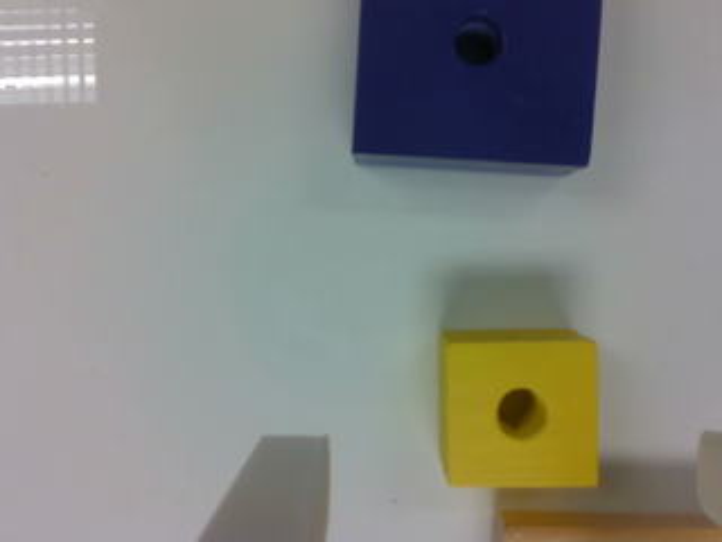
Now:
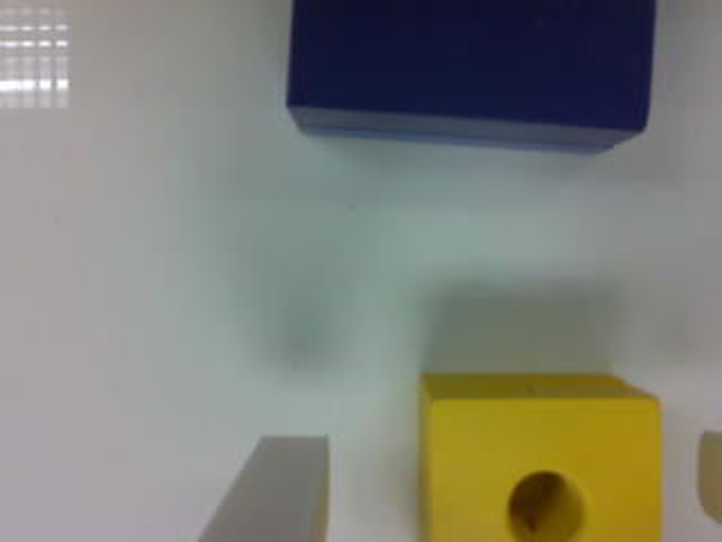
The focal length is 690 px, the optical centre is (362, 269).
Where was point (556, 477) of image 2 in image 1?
[529, 393]
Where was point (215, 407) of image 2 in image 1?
[299, 353]
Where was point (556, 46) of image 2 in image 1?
[528, 112]
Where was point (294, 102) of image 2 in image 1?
[357, 151]
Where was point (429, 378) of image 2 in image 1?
[446, 332]
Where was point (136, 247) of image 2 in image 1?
[245, 244]
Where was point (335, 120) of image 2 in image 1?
[382, 160]
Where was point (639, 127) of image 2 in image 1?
[584, 163]
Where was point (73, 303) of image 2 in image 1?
[203, 283]
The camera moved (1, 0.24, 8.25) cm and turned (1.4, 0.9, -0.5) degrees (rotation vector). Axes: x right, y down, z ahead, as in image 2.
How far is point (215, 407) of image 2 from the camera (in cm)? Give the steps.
Same point in image 1: (299, 353)
Lens distortion: small
With the camera's turn undone = (299, 353) rotated by (-1.4, -0.9, 0.5) degrees = (287, 370)
Parallax in x = 287 - 215 = 72 px
Pixels from centre = 287 - 362 = -75 px
Depth = (focal length × move right - pixels from centre × move ahead) / parallax = (690 × 1 - (-75) × 8.25) / 72 = (690 - (-618.75)) / 72 = 1308.75 / 72 = 18.2 cm
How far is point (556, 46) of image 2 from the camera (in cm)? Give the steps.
Same point in image 1: (528, 112)
Lens distortion: small
With the camera's turn undone = (528, 112) rotated by (-1.4, -0.9, 0.5) degrees = (517, 132)
Parallax in y = 132 - 46 = 86 px
Pixels from centre = 132 - 269 = -137 px
Depth = (focal length × move down - pixels from centre × move ahead) / parallax = (690 × 0.24 - (-137) × 8.25) / 86 = (165.6 - (-1130.25)) / 86 = 1295.85 / 86 = 15.1 cm
